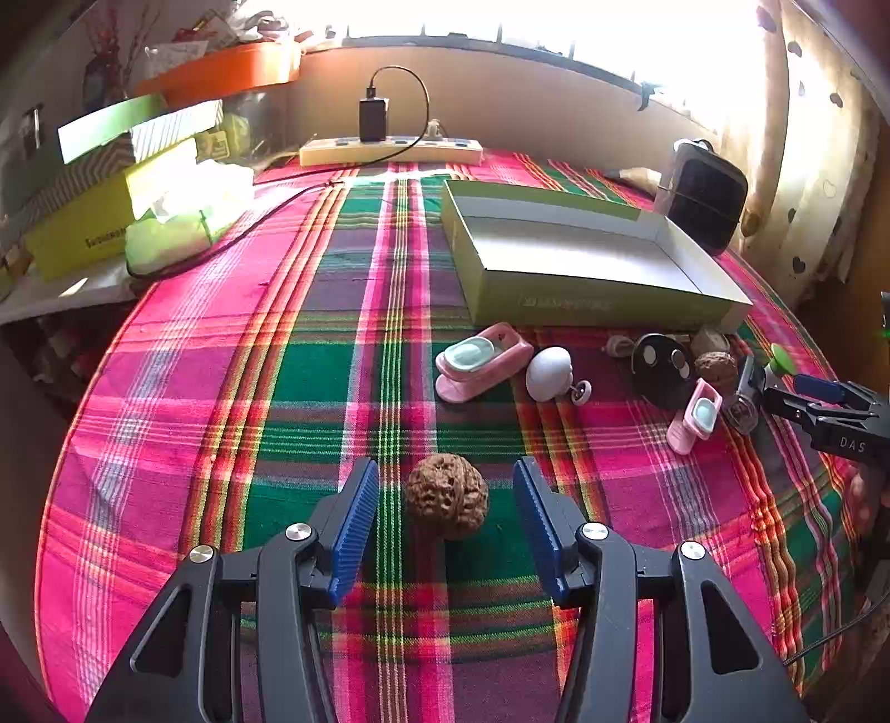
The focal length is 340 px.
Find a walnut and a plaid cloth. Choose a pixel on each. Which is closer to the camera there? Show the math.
Walnut: at (446, 493), depth ≈ 10.1 cm
Plaid cloth: at (267, 367), depth ≈ 15.5 cm
Comparison: 10.1 < 15.5
Closer to the camera: walnut
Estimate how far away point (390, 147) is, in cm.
37.9
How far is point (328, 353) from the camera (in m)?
0.164
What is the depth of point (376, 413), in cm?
14.5
